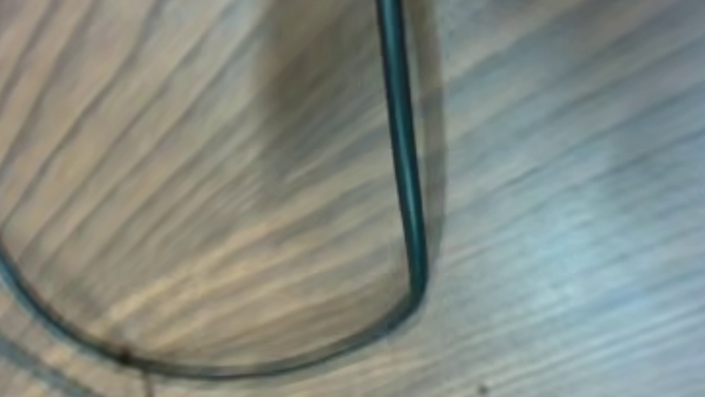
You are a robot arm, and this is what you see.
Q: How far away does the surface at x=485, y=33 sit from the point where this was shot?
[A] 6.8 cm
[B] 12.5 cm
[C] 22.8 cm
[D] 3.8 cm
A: [B] 12.5 cm
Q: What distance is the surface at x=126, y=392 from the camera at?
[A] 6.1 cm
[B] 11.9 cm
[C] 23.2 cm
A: [C] 23.2 cm
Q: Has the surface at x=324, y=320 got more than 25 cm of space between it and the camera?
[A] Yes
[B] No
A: [B] No
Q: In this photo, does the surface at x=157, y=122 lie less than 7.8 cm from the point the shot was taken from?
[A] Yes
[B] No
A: [B] No
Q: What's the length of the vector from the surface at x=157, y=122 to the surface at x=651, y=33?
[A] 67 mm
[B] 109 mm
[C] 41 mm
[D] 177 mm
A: [B] 109 mm
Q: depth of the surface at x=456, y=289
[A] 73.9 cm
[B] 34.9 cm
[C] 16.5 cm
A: [C] 16.5 cm
